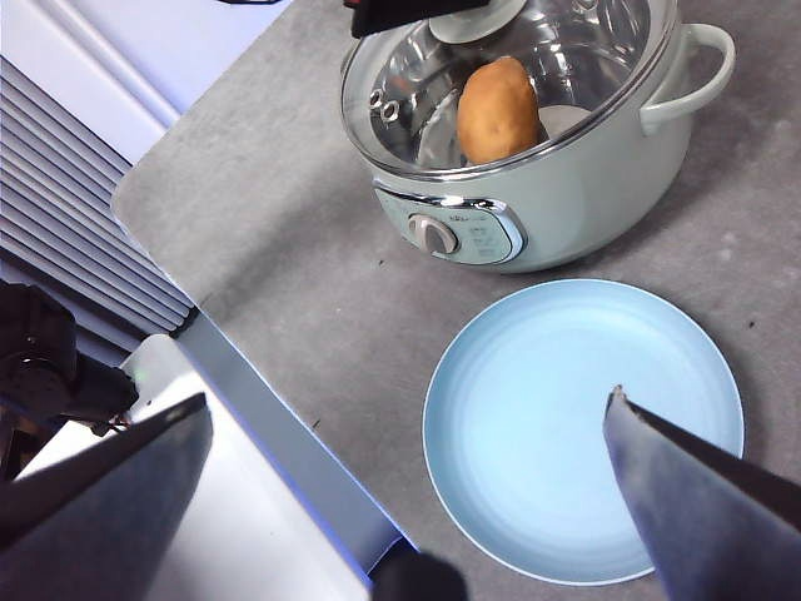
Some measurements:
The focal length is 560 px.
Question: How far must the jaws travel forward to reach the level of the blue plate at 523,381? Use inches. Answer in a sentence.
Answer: To be level with the blue plate at 523,381, the gripper must still advance 9.6 in.

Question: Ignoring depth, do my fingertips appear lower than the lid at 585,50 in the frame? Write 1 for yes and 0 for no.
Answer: 1.

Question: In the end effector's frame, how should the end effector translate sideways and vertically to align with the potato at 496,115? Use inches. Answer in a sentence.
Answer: Aligning the claw with the potato at 496,115 in the end effector's frame takes 2.5 in right and 1.9 in up.

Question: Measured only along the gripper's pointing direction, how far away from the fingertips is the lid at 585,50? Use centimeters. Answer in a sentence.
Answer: Ignoring sideways offset, the lid at 585,50 is ahead of the fingertips along the approach axis by 38.6 cm.

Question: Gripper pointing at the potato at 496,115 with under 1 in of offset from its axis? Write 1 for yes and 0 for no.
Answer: 0

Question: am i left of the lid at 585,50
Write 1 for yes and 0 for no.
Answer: 1

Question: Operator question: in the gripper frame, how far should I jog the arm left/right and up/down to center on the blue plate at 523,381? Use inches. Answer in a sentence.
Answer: Aligning the claw with the blue plate at 523,381 in gripper coordinates takes 3.3 in right and 5.2 in down.

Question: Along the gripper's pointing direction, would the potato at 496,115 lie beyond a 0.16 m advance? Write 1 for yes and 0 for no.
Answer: 1

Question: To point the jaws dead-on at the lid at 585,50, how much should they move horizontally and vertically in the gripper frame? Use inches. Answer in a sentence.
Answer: Aligning the claw with the lid at 585,50 in gripper coordinates takes 5.6 in right and 3.7 in up.

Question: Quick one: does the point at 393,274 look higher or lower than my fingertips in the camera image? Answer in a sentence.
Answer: In the camera image, the point at 393,274 appears higher than the fingertips.

